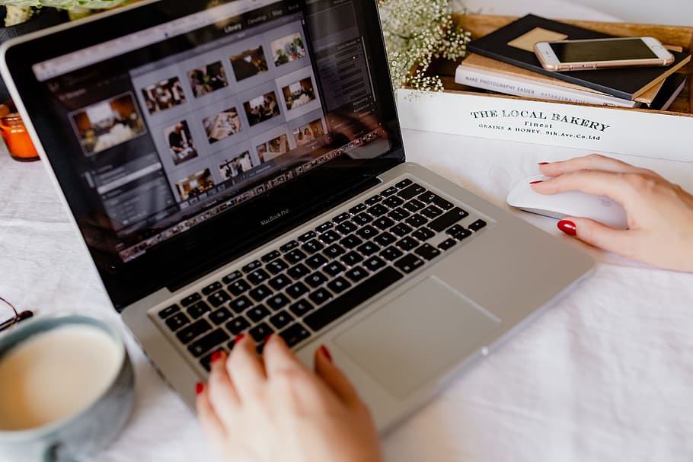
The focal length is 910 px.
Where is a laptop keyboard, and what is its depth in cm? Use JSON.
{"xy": [320, 272], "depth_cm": 70.8}
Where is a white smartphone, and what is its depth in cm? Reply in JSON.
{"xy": [602, 53], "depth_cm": 91.8}
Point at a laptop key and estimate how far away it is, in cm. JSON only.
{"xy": [352, 298], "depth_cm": 68.7}
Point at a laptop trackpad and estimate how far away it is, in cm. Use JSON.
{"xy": [416, 336], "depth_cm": 65.7}
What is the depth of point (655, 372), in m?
0.652
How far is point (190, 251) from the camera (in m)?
0.720
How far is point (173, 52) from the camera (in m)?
0.681
